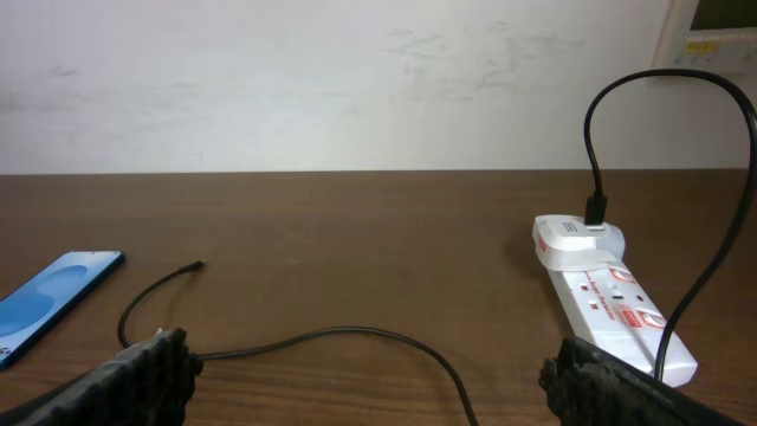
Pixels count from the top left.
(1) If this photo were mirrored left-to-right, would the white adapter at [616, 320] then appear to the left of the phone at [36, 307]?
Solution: yes
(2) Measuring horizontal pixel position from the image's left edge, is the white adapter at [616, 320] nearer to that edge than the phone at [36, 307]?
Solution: no
